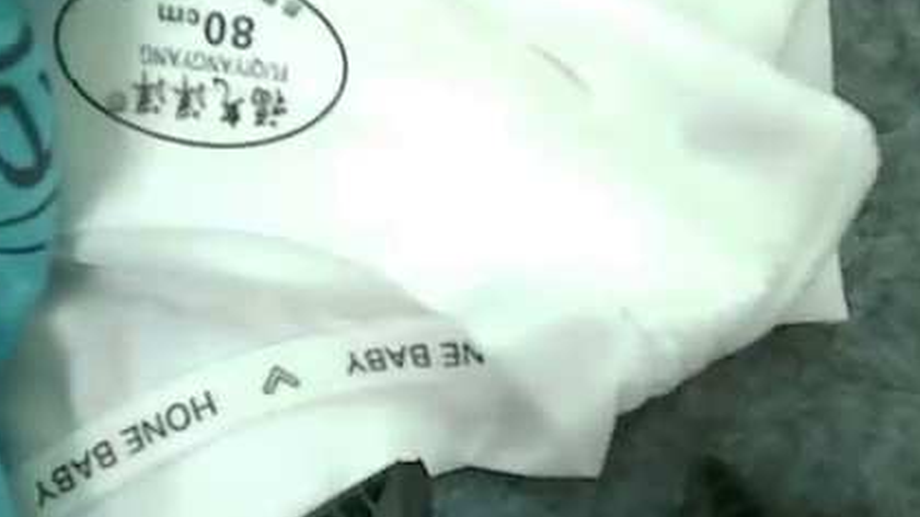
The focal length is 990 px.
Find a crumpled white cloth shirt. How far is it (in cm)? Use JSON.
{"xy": [450, 171], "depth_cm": 12.0}
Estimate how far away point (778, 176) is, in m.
0.12
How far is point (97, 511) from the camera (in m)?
0.14
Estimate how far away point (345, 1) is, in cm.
11.9
